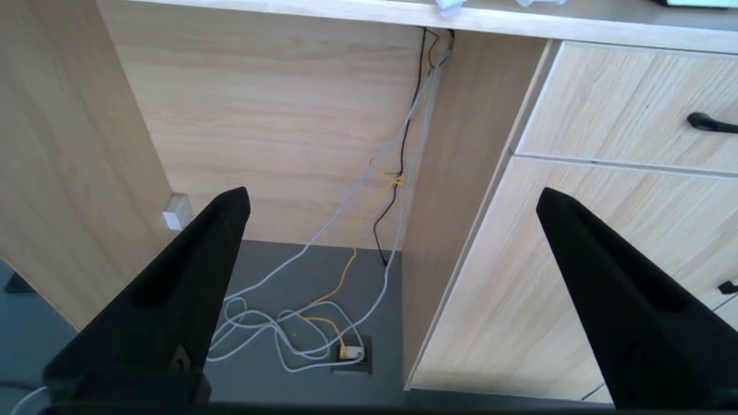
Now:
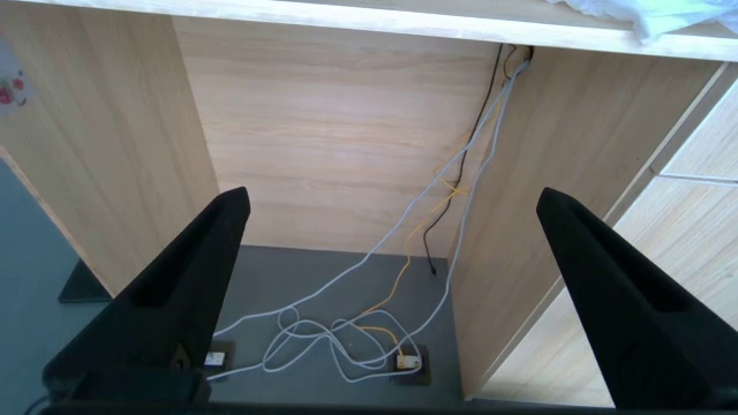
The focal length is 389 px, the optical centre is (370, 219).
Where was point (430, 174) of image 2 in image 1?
[373, 166]
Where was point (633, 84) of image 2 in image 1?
[503, 67]
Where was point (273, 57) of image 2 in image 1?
[203, 45]
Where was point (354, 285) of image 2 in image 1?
[304, 277]
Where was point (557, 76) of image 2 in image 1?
[465, 64]
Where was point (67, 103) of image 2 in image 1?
out of view
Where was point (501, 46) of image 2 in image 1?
[424, 35]
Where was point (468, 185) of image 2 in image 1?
[405, 175]
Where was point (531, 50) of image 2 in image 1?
[452, 38]
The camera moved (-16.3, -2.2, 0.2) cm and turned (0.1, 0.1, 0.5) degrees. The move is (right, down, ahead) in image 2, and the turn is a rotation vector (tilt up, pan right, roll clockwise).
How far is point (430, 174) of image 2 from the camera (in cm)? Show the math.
Same point in image 1: (373, 166)
Lens distortion: small
With the camera's turn undone = (373, 166) rotated by (-0.1, -0.1, -0.5) degrees = (372, 167)
Shift in x = 372 - 430 = -58 px
Pixels from centre = 372 - 370 = 2 px
Depth = (focal length * move right - pixels from centre * move ahead) / shift = (389 * (-16.3) - 2 * 0.2) / (-58) = (-6340.7 - 0.4) / (-58) = -6341.1 / (-58) = 109.3 cm
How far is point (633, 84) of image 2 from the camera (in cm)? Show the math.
Same point in image 1: (503, 67)
Lens distortion: small
With the camera's turn undone = (503, 67) rotated by (-0.1, -0.1, -0.5) degrees = (501, 67)
Shift in x = 501 - 633 = -132 px
Pixels from centre = 501 - 370 = 131 px
Depth = (focal length * move right - pixels from centre * move ahead) / shift = (389 * (-16.3) - 131 * 0.2) / (-132) = (-6340.7 - 26.2) / (-132) = -6366.9 / (-132) = 48.2 cm
